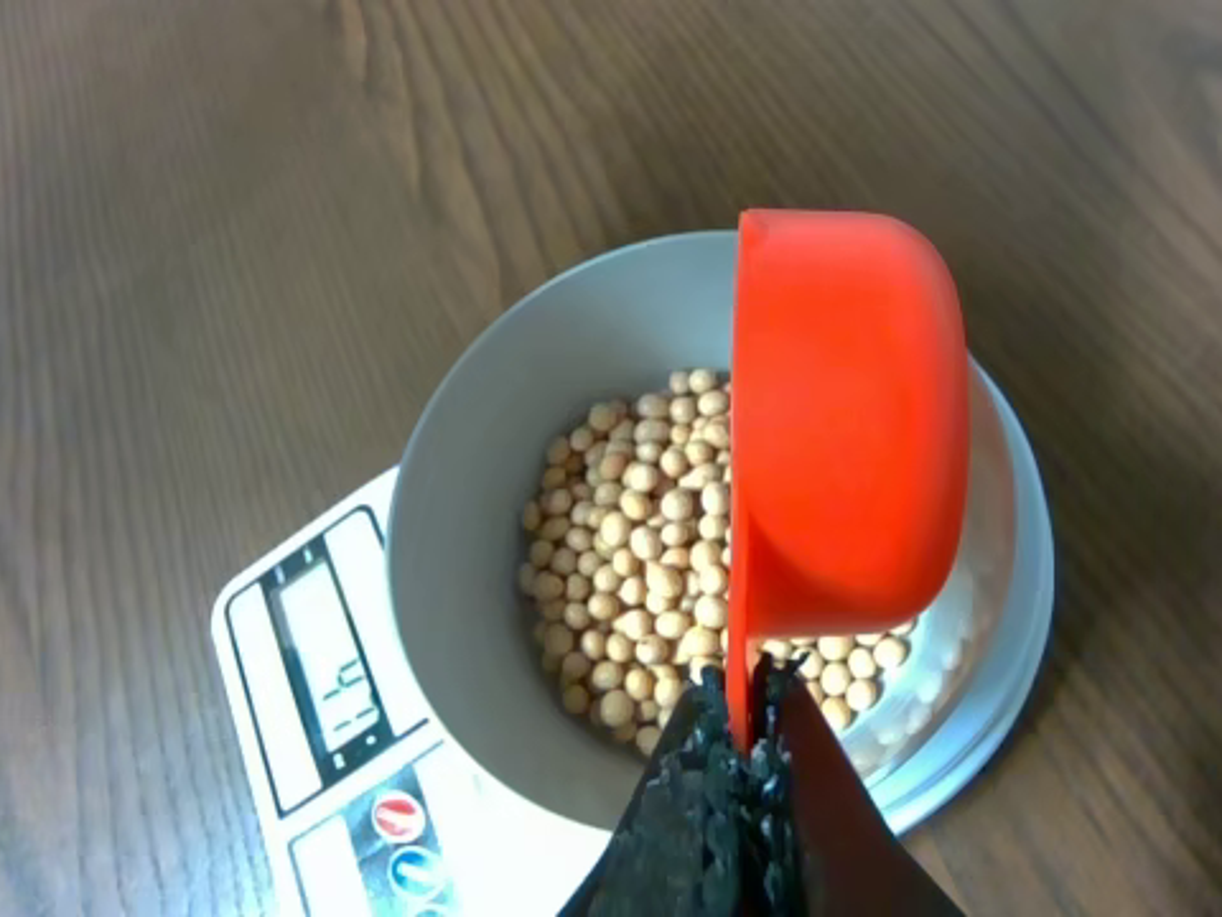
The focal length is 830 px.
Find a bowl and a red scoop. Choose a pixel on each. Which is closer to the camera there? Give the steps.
Bowl: pixel (630, 319), depth: about 19.2 cm
Red scoop: pixel (849, 334), depth: about 9.5 cm
Depths: 9.5 < 19.2
Closer: red scoop
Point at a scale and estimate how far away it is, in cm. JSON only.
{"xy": [398, 829], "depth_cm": 20.5}
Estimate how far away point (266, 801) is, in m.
0.218
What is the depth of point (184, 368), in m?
0.303
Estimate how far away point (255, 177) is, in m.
0.337
